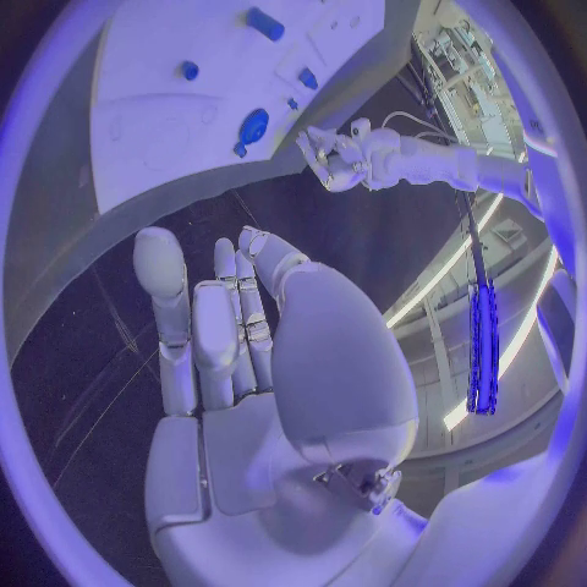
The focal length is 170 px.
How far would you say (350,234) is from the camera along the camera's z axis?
36.32 inches

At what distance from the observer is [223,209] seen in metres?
0.800

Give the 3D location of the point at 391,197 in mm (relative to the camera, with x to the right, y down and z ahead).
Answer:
(601, -441, 778)

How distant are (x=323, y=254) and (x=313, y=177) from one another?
1.255ft

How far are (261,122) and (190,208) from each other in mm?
595

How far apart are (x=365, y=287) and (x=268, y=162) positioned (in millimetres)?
962

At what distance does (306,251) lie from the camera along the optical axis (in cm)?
100.2

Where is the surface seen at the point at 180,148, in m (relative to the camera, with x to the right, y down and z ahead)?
(-0.142, -0.154, 0.159)

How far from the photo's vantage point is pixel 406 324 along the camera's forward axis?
2.629 metres

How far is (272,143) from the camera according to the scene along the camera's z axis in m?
0.332

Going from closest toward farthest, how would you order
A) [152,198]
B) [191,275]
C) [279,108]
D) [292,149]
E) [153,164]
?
[153,164]
[152,198]
[279,108]
[292,149]
[191,275]

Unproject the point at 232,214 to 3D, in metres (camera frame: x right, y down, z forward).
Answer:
(-0.304, -0.349, 0.850)

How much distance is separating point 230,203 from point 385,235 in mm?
936

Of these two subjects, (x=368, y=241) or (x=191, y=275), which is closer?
(x=191, y=275)

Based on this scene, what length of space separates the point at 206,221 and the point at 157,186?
0.613m

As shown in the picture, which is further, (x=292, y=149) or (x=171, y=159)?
(x=292, y=149)

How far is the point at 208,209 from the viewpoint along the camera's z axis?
2.389ft

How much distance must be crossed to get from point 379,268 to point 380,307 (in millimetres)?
293

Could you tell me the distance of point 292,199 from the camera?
85.1 cm

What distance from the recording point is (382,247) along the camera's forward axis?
94.2 cm

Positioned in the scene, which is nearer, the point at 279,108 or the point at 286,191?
the point at 279,108

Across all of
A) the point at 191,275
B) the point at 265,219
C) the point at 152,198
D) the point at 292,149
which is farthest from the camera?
the point at 265,219

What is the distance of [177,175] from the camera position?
19.4cm
